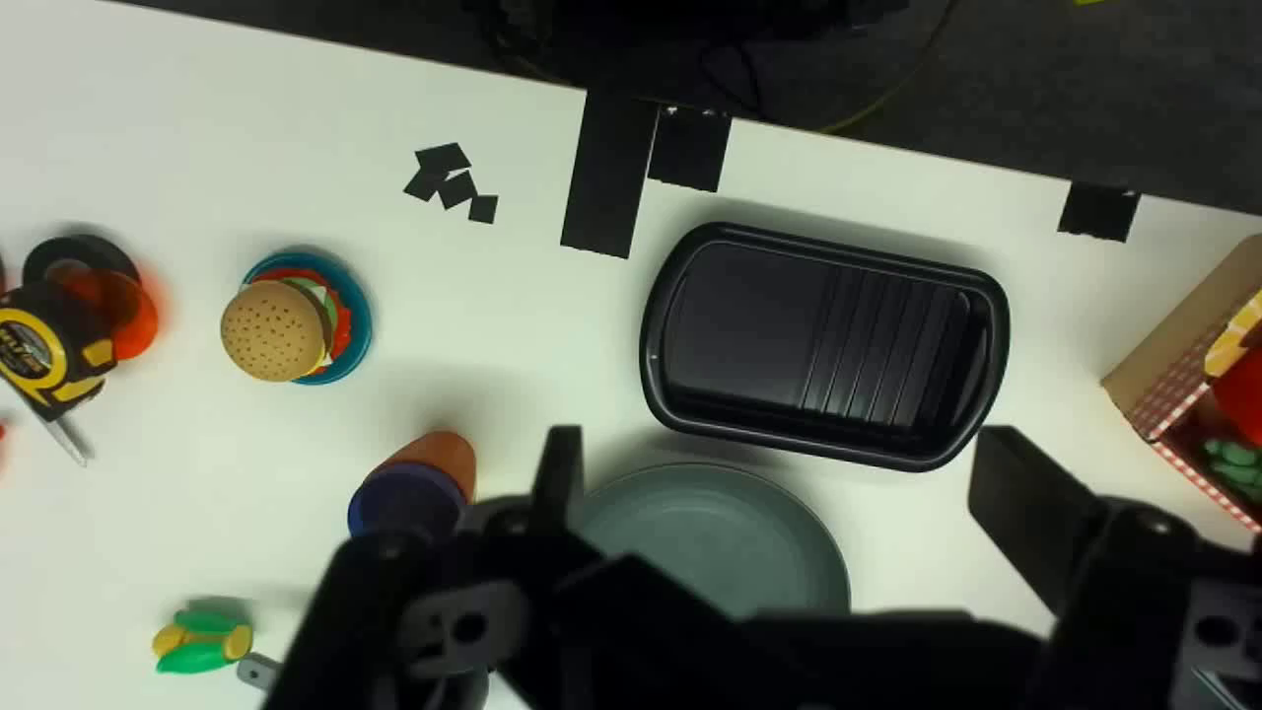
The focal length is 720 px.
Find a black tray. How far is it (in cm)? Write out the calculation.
Position in the image: (825, 346)
Opposite edges: (645, 316), (1001, 379)
Apparent size = √((1001 − 645)² + (379 − 316)²) = 362 px
Real size ≈ 25.9 cm
Distance = focal length × real size ÷ apparent size = 720 × 25.9 ÷ 362 = 51.5 cm
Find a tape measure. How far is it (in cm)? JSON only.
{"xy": [59, 361], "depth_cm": 47.4}
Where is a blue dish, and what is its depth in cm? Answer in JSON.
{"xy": [291, 259], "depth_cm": 51.0}
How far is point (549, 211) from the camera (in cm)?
50.7
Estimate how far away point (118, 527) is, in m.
0.586
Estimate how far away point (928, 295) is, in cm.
52.0
